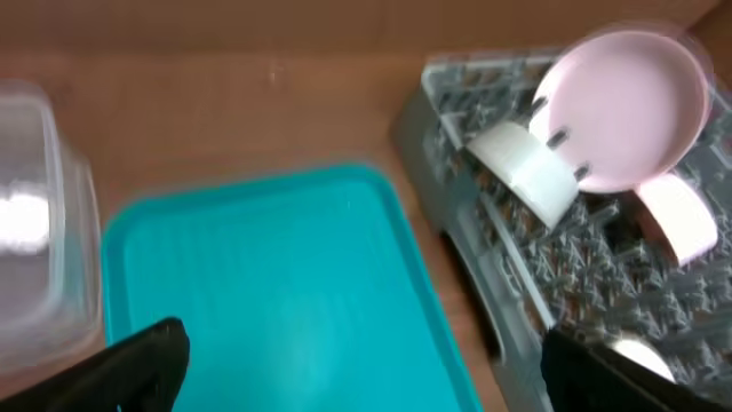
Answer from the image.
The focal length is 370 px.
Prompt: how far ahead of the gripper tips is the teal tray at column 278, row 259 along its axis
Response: I'd say 25.3 cm.

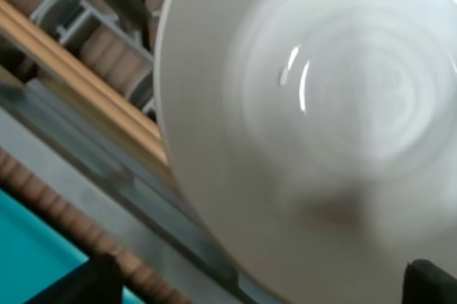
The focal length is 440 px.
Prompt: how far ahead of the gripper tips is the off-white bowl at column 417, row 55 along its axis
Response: I'd say 6.6 cm.

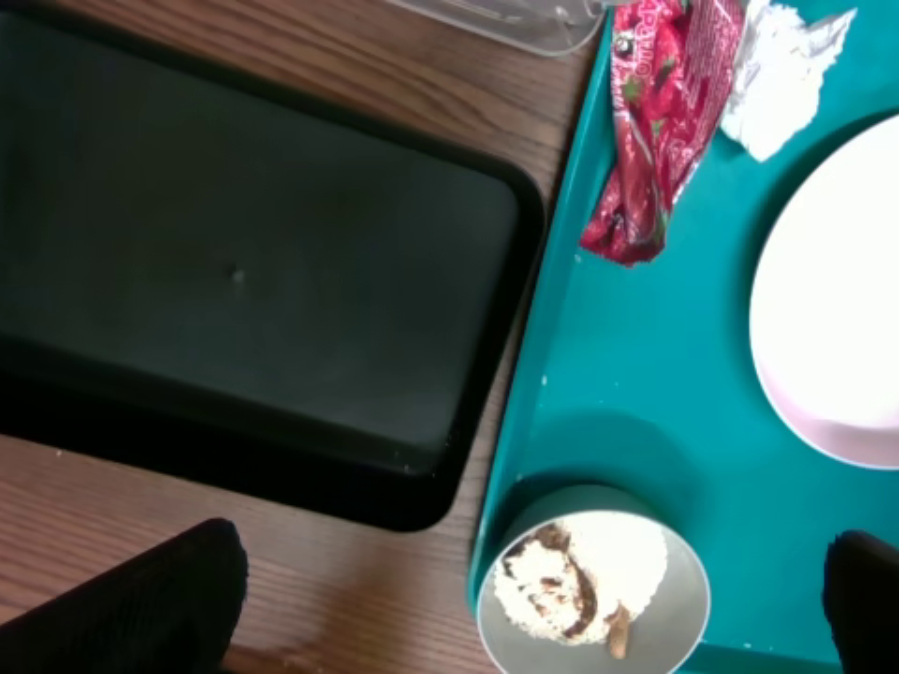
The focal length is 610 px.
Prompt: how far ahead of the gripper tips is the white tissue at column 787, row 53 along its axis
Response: I'd say 20.8 cm.

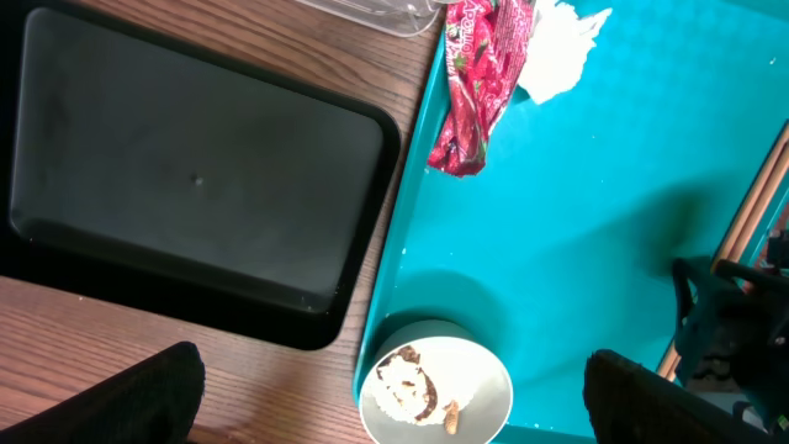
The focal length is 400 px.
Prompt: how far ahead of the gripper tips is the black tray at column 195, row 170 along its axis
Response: I'd say 21.1 cm.

